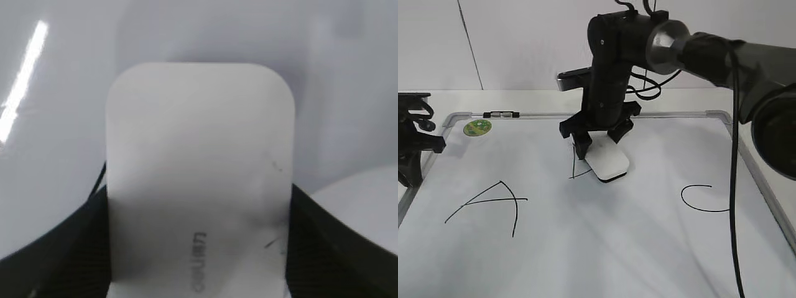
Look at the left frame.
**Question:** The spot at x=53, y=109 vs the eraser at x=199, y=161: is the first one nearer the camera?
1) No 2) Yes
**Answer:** 1

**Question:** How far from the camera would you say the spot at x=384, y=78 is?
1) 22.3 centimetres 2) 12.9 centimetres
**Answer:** 2

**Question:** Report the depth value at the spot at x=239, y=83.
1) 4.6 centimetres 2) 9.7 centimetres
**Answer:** 2

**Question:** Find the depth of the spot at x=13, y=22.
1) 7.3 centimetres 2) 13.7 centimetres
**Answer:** 2

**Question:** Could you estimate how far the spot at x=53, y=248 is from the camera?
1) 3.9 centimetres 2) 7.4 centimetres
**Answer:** 2

